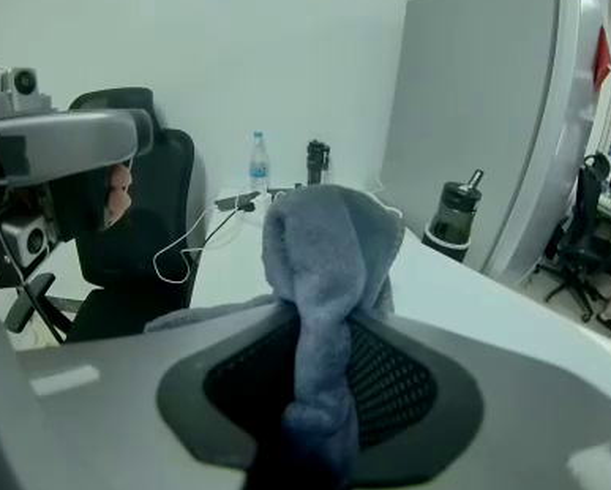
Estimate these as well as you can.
[request] Is pixel 329,263 more remote from the camera than pixel 182,190? (yes/no)
[reply] No.
[request] In this picture, how far from the camera is pixel 540,105, in cm?
[reply] 29.6 centimetres.
[request] Under 200 centimetres from the camera, pixel 206,211? (yes/no)
[reply] Yes.
[request] Depth reading at pixel 450,57, in cm?
[reply] 44.2 centimetres.
[request] dist pixel 206,211 to pixel 322,383, in cm?
[reply] 95.4 centimetres.
[request] Which is nearer in depth, pixel 240,204 or pixel 322,383?
[reply] Pixel 322,383.
[request] How distant is pixel 540,105 from pixel 329,263, in cm?
[reply] 58.0 centimetres.
